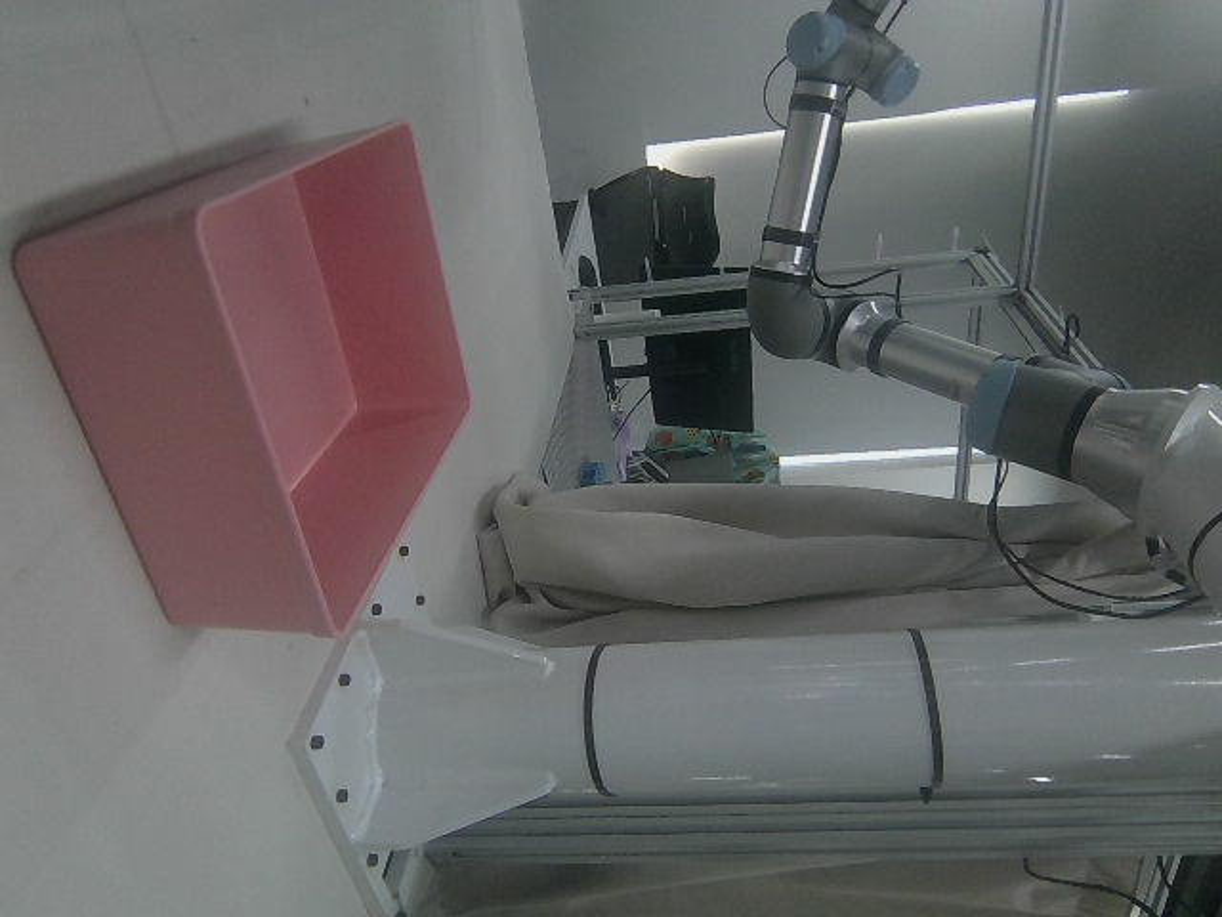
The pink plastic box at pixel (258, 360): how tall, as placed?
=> Around 0.100 meters.
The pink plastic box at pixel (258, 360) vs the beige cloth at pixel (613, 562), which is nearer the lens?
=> The pink plastic box.
